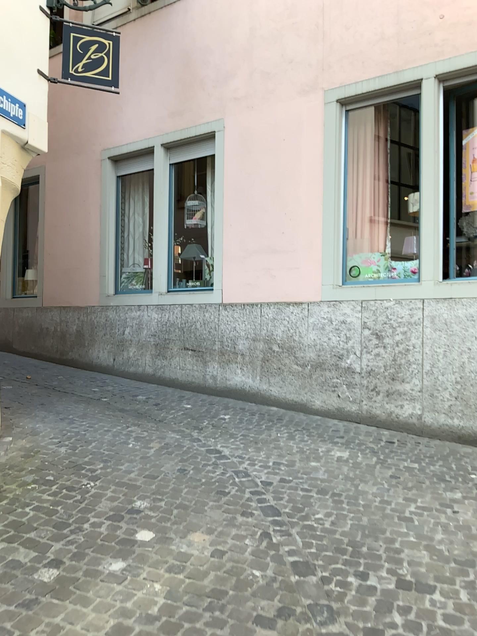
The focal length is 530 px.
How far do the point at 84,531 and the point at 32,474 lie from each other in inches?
37.3

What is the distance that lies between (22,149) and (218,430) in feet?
9.60

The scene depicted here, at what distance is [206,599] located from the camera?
7.52 feet

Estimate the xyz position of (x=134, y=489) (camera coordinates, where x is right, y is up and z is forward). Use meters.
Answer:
(-0.68, -1.11, 3.42)

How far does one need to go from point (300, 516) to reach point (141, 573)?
1.06 meters

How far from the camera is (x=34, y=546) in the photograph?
267 centimetres

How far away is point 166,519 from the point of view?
3.02 m

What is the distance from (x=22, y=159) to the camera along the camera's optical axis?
4.34 m

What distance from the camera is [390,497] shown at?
3449 millimetres

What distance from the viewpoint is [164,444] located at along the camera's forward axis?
14.2 ft

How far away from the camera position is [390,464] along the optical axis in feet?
13.5

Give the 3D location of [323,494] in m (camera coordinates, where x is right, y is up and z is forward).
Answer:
(0.55, -1.17, 3.48)

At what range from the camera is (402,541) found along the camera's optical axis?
284cm

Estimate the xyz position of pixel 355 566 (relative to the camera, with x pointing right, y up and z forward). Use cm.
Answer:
(56, -122, 259)

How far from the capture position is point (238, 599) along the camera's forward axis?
2.31 meters
